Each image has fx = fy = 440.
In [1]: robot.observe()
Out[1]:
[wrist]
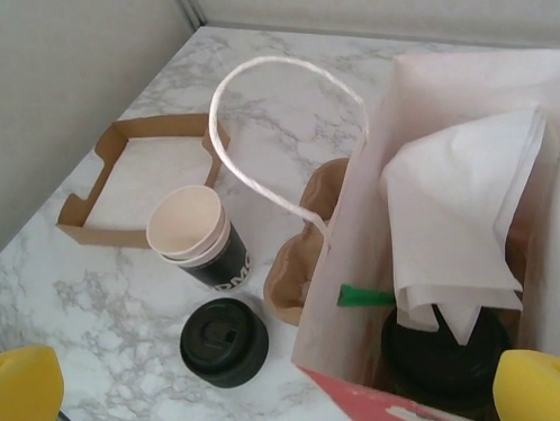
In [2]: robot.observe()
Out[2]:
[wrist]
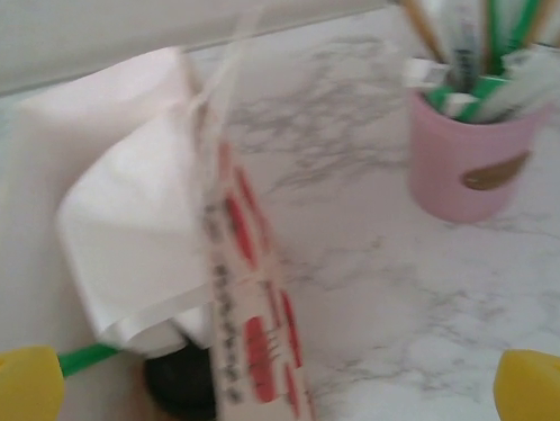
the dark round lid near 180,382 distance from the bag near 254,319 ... 8.3 centimetres
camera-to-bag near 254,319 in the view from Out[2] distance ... 25.1 centimetres
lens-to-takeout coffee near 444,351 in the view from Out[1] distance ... 30.3 centimetres
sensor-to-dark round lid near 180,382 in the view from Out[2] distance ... 29.2 centimetres
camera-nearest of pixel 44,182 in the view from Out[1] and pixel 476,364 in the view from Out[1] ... pixel 476,364 in the view from Out[1]
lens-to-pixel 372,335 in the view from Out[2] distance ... 41.1 centimetres
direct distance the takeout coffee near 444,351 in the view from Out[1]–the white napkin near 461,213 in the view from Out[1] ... 9.5 centimetres
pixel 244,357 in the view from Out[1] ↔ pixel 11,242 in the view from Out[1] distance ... 51.6 centimetres
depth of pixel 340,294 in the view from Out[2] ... 43.7 centimetres
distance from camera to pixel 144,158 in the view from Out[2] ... 28.4 centimetres
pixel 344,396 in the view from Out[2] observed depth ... 39.4 centimetres
